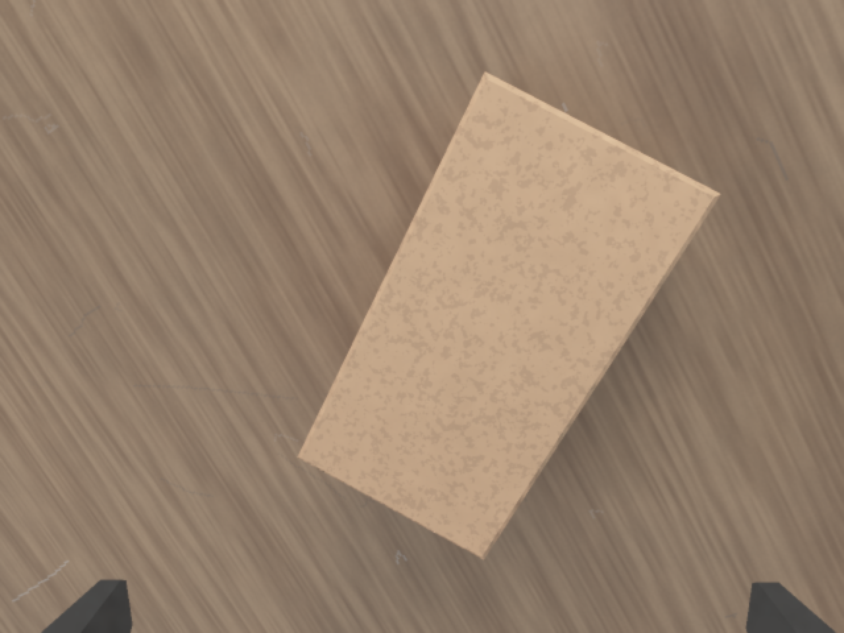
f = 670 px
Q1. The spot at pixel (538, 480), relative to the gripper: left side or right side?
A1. For the spot at pixel (538, 480), it's right.

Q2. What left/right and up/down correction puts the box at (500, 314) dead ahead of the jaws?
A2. Needs 1cm to the right and 5cm up to point at the box at (500, 314).

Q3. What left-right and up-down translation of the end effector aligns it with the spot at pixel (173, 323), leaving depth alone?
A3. Shift 6cm to the left and 4cm up.

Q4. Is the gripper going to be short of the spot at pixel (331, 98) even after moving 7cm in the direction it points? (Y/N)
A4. N

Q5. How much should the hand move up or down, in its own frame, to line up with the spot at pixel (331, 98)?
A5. That's 9cm up, gripper frame.

